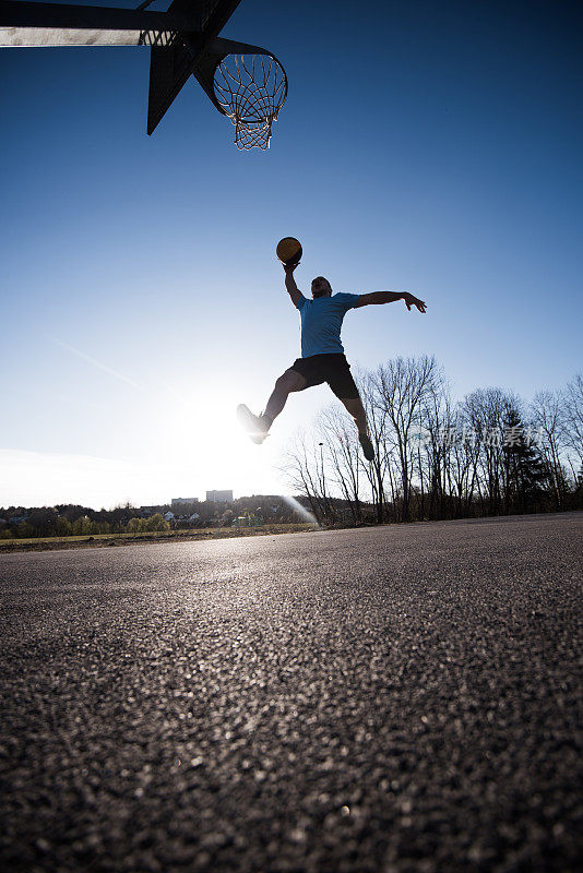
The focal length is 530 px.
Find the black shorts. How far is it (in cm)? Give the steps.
Location: (328, 373)
Edges: (297, 359), (357, 389)
Apparent size = √((357 − 297)² + (389 − 359)²) = 67 px
Real size ≈ 53.2 cm
Distance = focal length × real size ÷ apparent size = 530 × 53.2 ÷ 67 = 420.8 cm
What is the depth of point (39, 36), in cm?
358.8
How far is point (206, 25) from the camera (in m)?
4.169
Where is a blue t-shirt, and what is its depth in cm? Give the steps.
Location: (323, 323)
Edges: (307, 357), (337, 294)
Apparent size = √((337 − 307)² + (357 − 294)²) = 70 px
Real size ≈ 57.1 cm
Distance = focal length × real size ÷ apparent size = 530 × 57.1 ÷ 70 = 432.3 cm
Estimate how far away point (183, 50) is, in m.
4.384
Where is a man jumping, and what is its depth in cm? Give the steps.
Location: (322, 354)
Edges: (261, 441), (348, 295)
Apparent size = √((348 − 261)² + (441 − 295)²) = 170 px
Real size ≈ 137.7 cm
Distance = focal length × real size ÷ apparent size = 530 × 137.7 ÷ 170 = 429.3 cm
